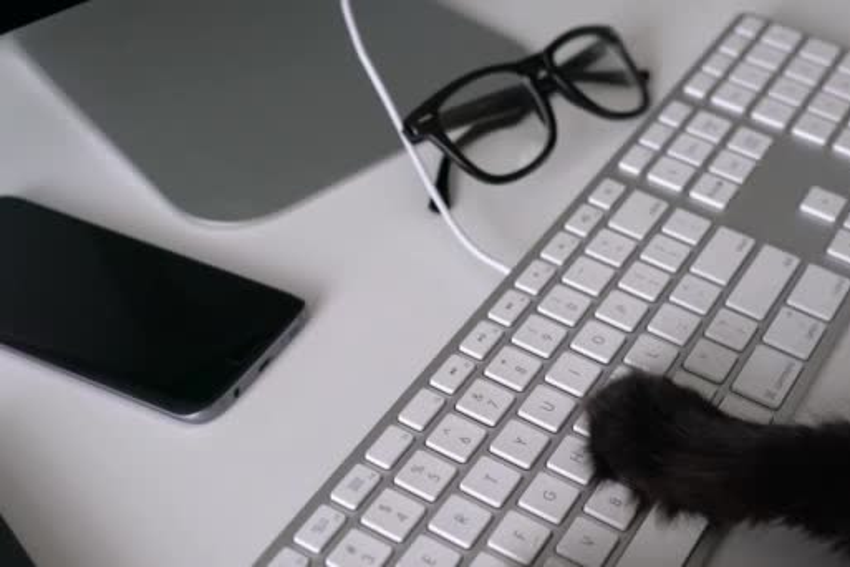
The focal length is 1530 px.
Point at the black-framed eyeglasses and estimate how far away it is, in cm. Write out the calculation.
Pixel: (526, 105)
Opposite edges: (415, 143), (632, 60)
Apparent size = sqrt((632 - 415)^2 + (143 - 60)^2) = 232 px
Actual size: about 10.1 cm
Distance from the camera = focal length * actual size / apparent size = 1530 * 10.1 / 232 = 66.6 cm
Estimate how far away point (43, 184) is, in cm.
62.4
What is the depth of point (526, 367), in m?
0.558
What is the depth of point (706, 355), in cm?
56.7
